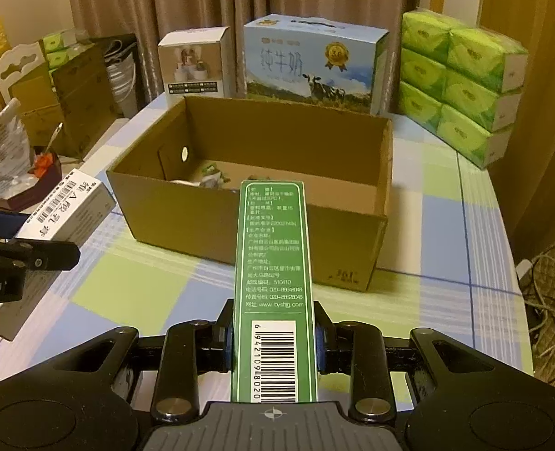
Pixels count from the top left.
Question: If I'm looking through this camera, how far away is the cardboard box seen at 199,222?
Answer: Around 40.0 centimeters.

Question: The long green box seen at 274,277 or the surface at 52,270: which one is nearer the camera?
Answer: The long green box seen at 274,277.

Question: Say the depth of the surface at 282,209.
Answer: Around 13.8 centimeters.

